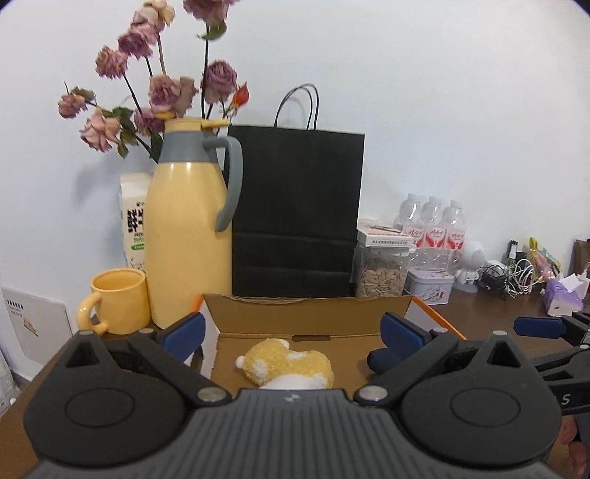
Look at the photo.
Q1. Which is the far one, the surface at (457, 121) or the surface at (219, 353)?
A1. the surface at (457, 121)

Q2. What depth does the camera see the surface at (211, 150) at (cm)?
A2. 35.5 cm

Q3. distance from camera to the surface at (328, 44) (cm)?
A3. 50.7 cm

